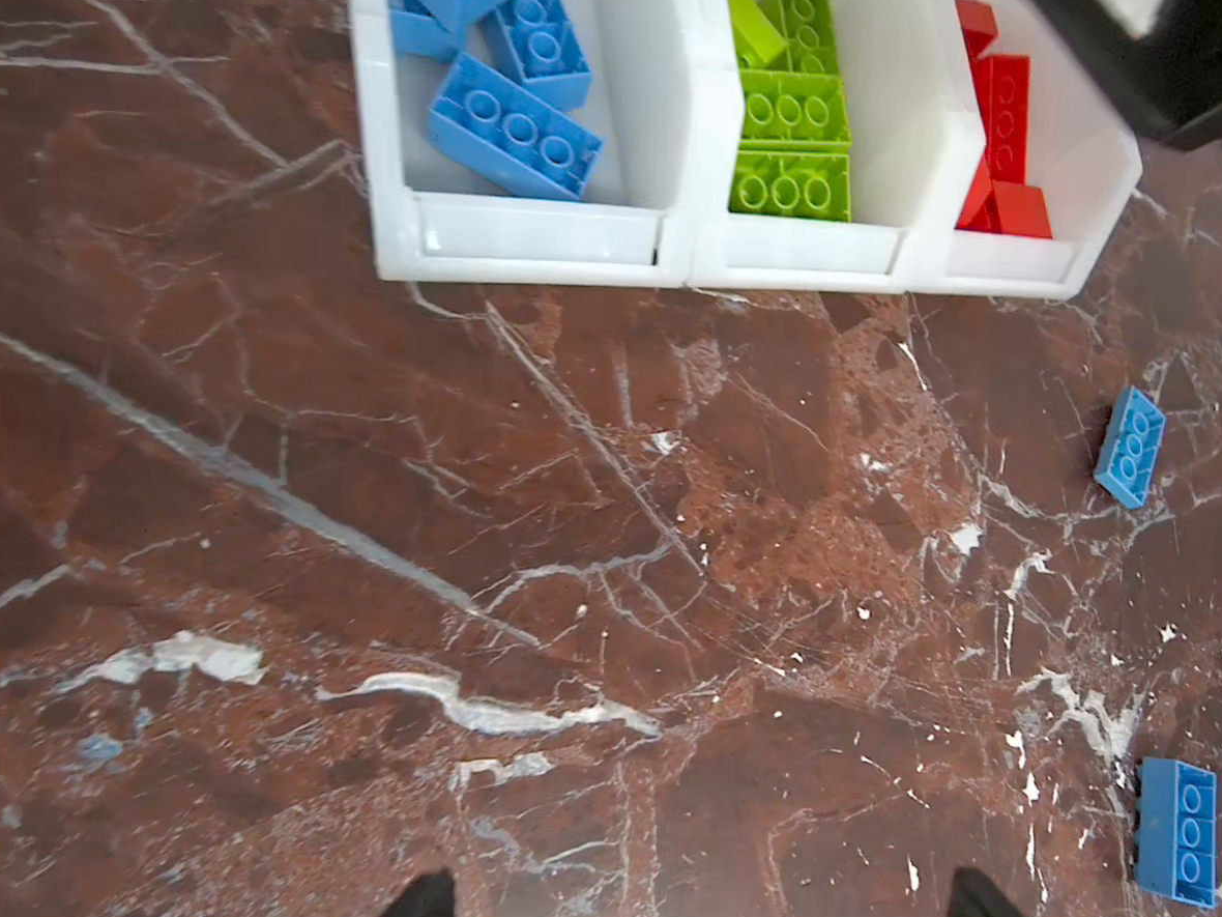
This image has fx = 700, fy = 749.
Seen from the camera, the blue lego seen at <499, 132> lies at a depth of 28.7 centimeters.
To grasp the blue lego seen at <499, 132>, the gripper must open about 4.0 centimeters.
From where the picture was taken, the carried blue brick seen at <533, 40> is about 29.5 centimeters away.
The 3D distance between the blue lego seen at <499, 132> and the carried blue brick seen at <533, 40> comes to 4.3 centimeters.
